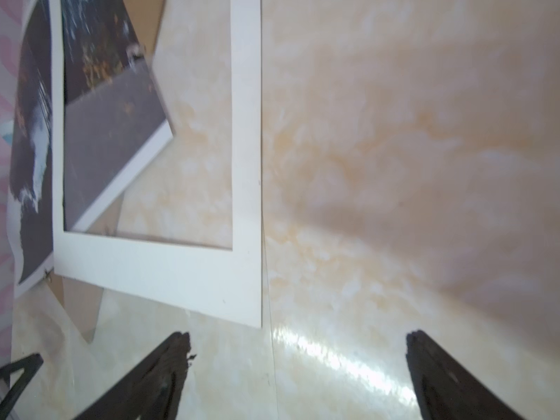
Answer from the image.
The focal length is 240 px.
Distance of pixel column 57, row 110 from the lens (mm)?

308 millimeters

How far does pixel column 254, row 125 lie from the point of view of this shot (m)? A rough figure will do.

0.16 meters

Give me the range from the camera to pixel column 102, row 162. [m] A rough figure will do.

0.26 meters

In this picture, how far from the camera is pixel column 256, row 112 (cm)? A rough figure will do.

16 centimeters

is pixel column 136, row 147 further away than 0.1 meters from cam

yes

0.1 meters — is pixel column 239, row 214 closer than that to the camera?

no

